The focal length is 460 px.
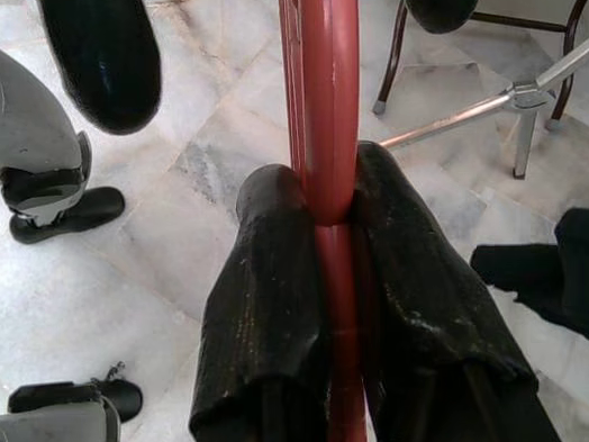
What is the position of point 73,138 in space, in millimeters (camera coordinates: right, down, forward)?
(-216, -80, 433)

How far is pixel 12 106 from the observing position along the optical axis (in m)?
0.310

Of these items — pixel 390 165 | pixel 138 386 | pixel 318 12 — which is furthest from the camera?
pixel 138 386

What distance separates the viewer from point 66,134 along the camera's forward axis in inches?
16.20

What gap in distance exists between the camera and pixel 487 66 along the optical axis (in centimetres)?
111.6

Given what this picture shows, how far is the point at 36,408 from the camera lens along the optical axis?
1.254 ft

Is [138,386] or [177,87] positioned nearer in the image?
[138,386]

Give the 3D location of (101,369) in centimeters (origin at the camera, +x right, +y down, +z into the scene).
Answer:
(-31.3, 24.1, 73.0)

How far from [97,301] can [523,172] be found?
93.2 cm

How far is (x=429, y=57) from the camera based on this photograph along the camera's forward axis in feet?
3.536

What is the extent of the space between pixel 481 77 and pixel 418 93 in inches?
7.40

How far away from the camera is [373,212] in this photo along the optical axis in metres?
0.073

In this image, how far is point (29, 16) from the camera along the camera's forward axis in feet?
2.866

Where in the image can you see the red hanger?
(326, 81)

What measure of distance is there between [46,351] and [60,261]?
0.147 metres

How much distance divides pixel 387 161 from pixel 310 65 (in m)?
0.028

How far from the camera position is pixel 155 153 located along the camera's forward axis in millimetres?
859

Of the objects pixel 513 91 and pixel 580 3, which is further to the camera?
pixel 580 3
